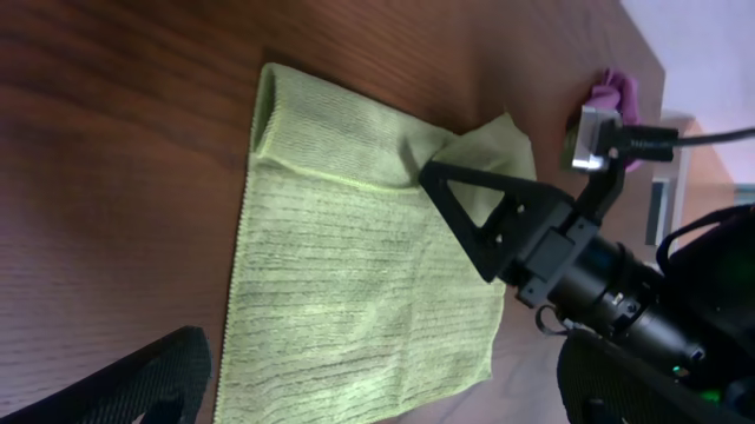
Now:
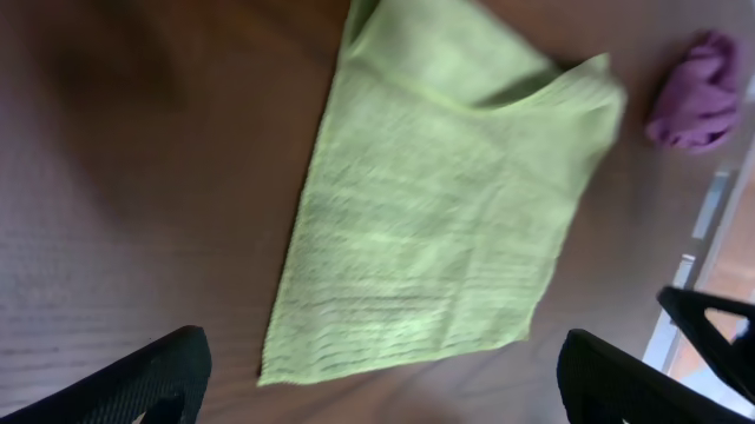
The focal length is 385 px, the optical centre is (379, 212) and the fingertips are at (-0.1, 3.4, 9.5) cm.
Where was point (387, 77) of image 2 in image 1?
[296, 170]
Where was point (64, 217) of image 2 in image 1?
out of view
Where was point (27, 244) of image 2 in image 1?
out of view
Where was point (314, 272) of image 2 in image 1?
[252, 354]
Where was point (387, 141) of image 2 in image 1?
[307, 224]
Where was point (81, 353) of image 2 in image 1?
out of view
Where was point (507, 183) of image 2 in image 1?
[436, 237]
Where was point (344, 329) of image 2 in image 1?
[293, 402]
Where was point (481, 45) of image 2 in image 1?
[380, 131]
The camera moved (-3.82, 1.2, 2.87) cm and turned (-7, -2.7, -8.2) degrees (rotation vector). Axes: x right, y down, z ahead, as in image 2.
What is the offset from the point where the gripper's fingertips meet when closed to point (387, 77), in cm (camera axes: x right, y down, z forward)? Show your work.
Same point in image 1: (296, 170)
Lens distortion: small
With the camera's turn undone = (296, 170) rotated by (7, 2.7, 8.2) degrees = (323, 112)
Shift in x = 323 - 387 = -64 px
Pixels from centre = 323 - 379 = -56 px
Depth = (focal length × move right - pixels from centre × move ahead) / shift = (385 × (-3.82) - (-56) × 2.87) / (-64) = (-1470.7 - (-160.72)) / (-64) = -1309.98 / (-64) = 20.5 cm
Right of the camera = (x - centre x) × depth / focal length = (387 - 379) × 20.5 / 385 = 0.4 cm
Down from the camera = (y - centre y) × depth / focal length = (77 - 212) × 20.5 / 385 = -7.2 cm
From the fingertips = (right, down, depth) - fingertips = (0.4, -7.2, 20.5) - (-0.1, 3.4, 9.5) = (0.5, -10.6, 11.0) cm
Between the fingers? no
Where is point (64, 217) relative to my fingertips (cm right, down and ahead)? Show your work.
Same point in image 1: out of view, so can't triangulate
Depth ≈ 13.6 cm
Right of the camera ≈ -11.3 cm
Down from the camera ≈ 0.2 cm
From the fingertips = (right, down, depth) - fingertips = (-11.3, 0.2, 13.6) - (-0.1, 3.4, 9.5) = (-11.2, -3.2, 4.1) cm
Between the fingers? no
